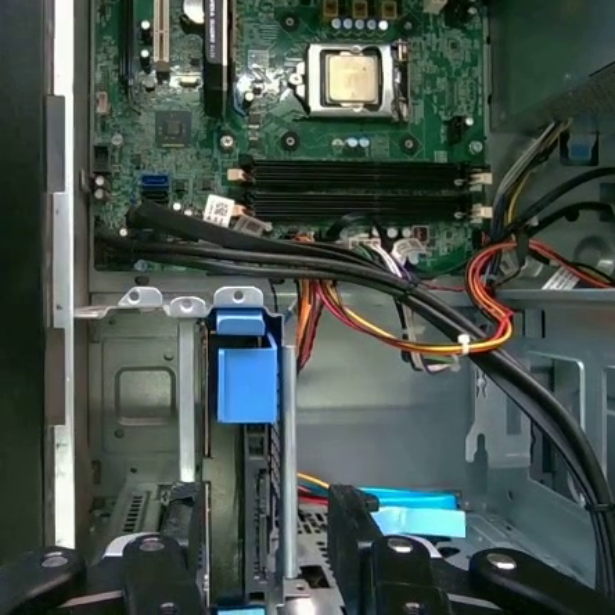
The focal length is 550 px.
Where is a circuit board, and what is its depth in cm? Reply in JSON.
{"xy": [166, 150], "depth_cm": 33.2}
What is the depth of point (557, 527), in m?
0.280
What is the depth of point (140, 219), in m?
0.283
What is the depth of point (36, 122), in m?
0.172
